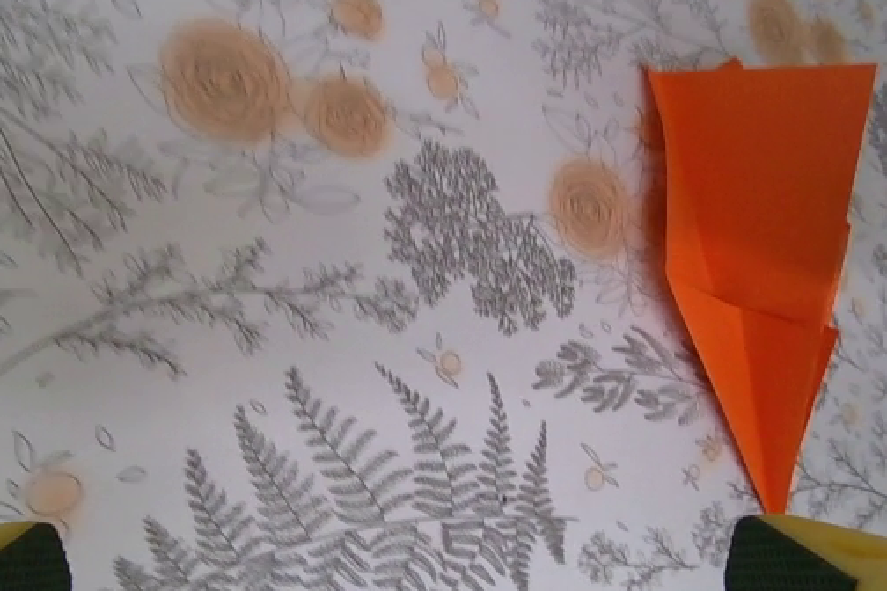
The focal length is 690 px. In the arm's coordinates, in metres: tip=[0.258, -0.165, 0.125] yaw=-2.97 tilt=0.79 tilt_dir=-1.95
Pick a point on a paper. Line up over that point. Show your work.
Paper: at (755, 245)
Where the gripper would land: (209, 493)
Gap right in the picture ≈ 0.209 m
Gap up in the picture ≈ 0.088 m
Picture right, in the arm's axes = (cos(yaw), sin(yaw)) = (cos(-2.97), sin(-2.97)) = (-0.985, -0.171)
Picture up, in the arm's axes = (-sin(yaw), cos(yaw)) = (0.171, -0.985)
Move = gap right × picture right + gap up × picture up = 0.209 × (-0.985, -0.171) + 0.088 × (0.171, -0.985) = (-0.191, -0.122) m
Target = tip + move = (0.258, -0.165) + (-0.191, -0.122) = (0.067, -0.287) m
Length of the move = √((-0.191)² + (-0.122)²) = 0.227 m
Lined up before the move (within 0.02 m)? 0.227 ≥ 0.02, so no
